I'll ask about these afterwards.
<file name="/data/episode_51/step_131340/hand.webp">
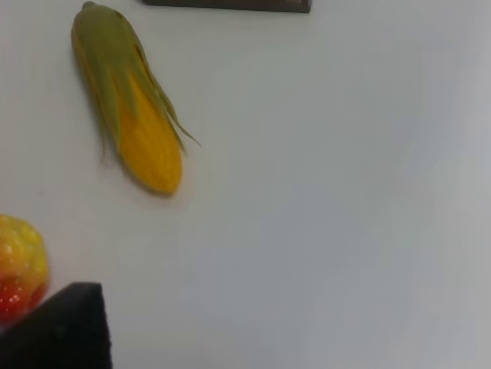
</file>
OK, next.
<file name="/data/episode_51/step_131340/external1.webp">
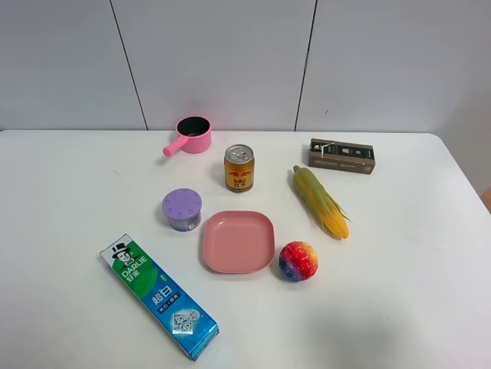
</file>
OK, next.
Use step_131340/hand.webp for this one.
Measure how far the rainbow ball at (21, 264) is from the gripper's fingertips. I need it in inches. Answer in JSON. {"answer_in": 10.6}
